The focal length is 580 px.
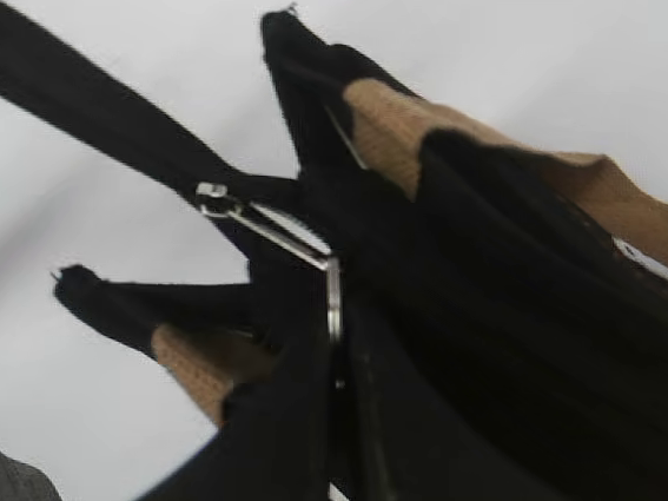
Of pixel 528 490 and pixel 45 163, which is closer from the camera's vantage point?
pixel 528 490

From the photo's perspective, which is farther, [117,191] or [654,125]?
[117,191]

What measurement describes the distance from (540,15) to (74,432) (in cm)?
37.4

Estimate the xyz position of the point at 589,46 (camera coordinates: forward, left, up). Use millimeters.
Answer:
(306, -138, 110)

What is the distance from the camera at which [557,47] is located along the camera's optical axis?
313 millimetres

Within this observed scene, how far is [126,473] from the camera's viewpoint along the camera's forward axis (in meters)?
0.350

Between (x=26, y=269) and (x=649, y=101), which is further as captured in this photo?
(x=26, y=269)

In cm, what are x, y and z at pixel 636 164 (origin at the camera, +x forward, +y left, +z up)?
(28.0, -14.8, 4.2)

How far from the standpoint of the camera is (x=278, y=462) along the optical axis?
0.069 metres

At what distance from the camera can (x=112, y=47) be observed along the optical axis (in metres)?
0.452

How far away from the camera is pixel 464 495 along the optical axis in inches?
2.39

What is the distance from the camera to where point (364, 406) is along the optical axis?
8.3 cm

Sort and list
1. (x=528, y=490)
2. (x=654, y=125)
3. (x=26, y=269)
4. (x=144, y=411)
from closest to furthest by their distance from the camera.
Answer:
(x=528, y=490) < (x=654, y=125) < (x=144, y=411) < (x=26, y=269)

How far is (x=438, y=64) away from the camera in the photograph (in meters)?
0.338

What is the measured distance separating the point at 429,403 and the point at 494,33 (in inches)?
11.77

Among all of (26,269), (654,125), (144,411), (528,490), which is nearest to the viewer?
(528,490)

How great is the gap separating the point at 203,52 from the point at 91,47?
0.364 ft

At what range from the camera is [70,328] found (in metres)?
0.395

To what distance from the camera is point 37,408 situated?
388mm

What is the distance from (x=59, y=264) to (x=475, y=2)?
0.327 metres

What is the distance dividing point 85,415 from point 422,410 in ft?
1.133

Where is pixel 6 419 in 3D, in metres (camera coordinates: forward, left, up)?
(0.396, 0.217, -0.111)

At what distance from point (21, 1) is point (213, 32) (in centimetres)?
22.1
